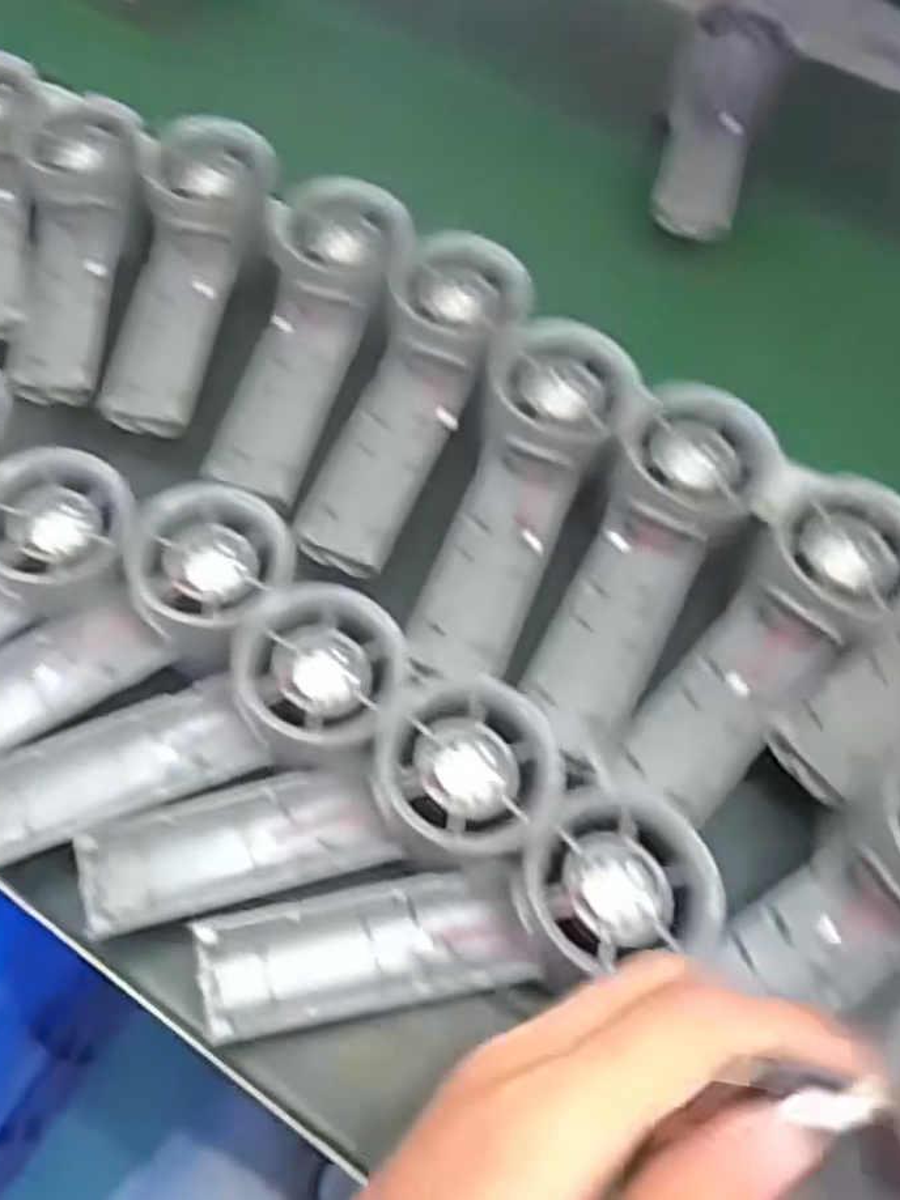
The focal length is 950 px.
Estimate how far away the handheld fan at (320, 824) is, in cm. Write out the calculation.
Edges: (75, 852), (558, 750)
Real size ~ 16.5 cm
Size in the image = sqrt((558 - 75)**2 + (852 - 750)**2) = 494 px
Depth = focal length * real size / size in the image = 950 * 16.5 / 494 = 31.7 cm
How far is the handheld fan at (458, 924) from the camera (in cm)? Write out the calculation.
Edges: (197, 989), (712, 855)
Real size ~ 17.0 cm
Size in the image = sqrt((712 - 197)**2 + (989 - 855)**2) = 532 px
Depth = focal length * real size / size in the image = 950 * 17.0 / 532 = 30.4 cm
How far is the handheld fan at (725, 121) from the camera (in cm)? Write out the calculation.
Edges: (754, 9), (669, 233)
Real size ~ 12.8 cm
Size in the image = sqrt((754 - 669)**2 + (233 - 9)**2) = 240 px
Depth = focal length * real size / size in the image = 950 * 12.8 / 240 = 50.7 cm
